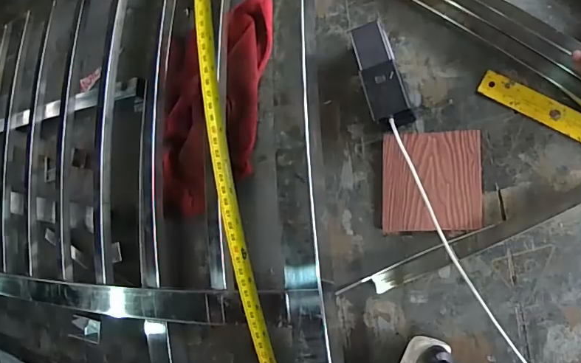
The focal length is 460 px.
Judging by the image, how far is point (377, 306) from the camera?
0.627m

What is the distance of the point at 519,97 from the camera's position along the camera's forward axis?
1.897ft

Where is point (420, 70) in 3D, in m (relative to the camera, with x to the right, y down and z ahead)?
(0.193, -0.168, 0.652)

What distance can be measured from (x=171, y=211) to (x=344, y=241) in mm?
323

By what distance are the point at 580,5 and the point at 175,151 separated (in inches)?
28.34

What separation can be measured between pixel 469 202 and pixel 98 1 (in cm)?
102.9

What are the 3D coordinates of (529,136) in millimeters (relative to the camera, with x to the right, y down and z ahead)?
(330, -59, 569)

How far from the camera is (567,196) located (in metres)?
0.530

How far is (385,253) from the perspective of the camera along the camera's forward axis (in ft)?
2.100

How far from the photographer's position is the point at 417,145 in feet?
2.059

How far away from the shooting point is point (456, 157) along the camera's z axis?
601 mm

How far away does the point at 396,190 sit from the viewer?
24.95 inches

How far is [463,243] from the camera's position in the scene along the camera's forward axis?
567 mm

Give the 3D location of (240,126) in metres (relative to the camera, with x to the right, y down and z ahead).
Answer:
(-0.085, -0.090, 0.757)

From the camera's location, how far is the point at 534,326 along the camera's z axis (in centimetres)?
53.0
